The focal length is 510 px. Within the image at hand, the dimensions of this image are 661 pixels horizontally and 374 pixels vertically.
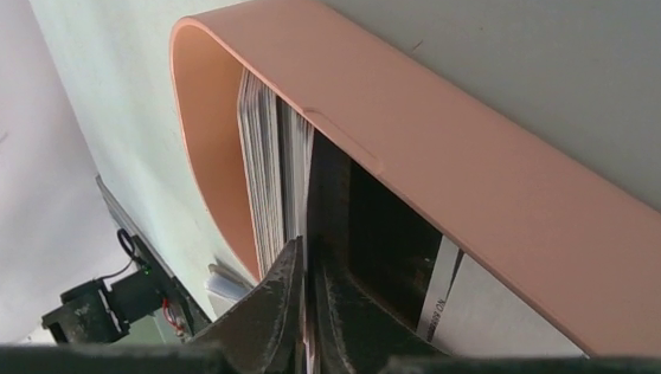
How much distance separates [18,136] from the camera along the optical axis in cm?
81.6

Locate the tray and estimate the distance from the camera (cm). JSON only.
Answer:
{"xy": [518, 202], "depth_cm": 9.9}

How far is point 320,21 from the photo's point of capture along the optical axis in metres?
0.150

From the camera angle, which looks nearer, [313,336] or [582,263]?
[582,263]

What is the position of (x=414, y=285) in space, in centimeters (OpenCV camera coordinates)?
(2.6, 3.1, 15.9)

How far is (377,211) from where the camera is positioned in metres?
0.155

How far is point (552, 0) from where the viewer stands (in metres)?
0.106

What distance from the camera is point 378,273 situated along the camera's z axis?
0.168 meters

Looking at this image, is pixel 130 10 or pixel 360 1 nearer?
pixel 360 1

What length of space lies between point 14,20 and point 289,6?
781 millimetres

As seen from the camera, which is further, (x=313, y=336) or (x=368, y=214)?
(x=368, y=214)

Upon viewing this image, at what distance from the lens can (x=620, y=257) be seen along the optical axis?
94 mm

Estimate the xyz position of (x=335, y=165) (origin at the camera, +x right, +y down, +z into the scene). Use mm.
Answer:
(1, -6, 141)

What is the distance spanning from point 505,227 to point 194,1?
0.685ft

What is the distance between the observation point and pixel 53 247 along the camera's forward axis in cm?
91.8

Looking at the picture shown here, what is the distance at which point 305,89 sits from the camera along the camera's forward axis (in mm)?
122

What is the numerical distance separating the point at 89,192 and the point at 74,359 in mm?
986

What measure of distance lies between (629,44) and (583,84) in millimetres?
12

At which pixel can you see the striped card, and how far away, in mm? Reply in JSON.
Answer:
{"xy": [263, 156], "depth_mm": 169}
